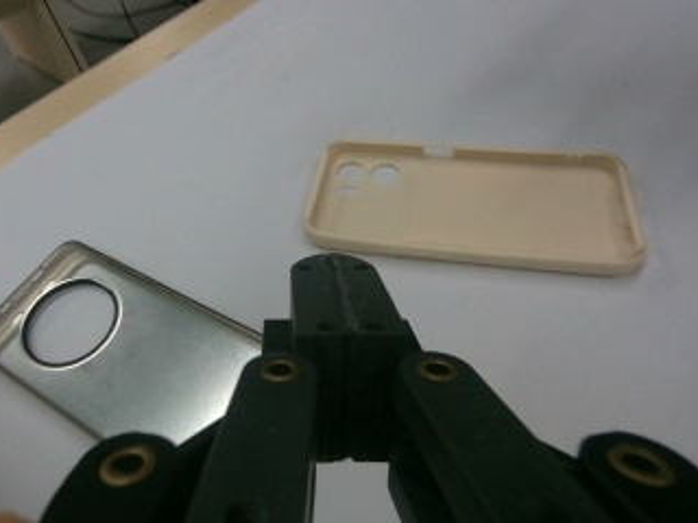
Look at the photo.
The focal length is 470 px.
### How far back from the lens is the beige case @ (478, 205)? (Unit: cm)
26.5 cm

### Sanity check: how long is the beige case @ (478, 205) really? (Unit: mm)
169 mm

